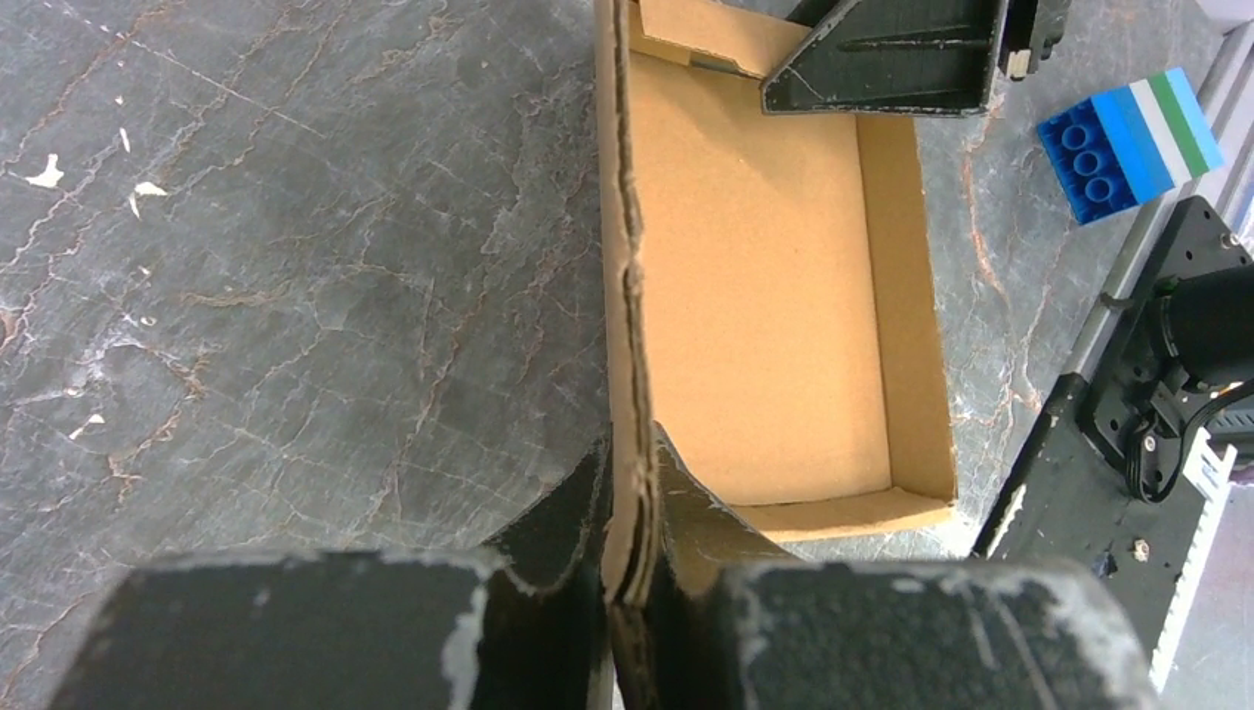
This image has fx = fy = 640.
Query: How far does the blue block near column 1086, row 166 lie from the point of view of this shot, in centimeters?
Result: 35.7cm
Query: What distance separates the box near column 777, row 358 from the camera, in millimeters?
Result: 265mm
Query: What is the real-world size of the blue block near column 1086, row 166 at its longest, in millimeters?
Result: 63mm
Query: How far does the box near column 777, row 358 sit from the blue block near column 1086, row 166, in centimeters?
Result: 24.2cm
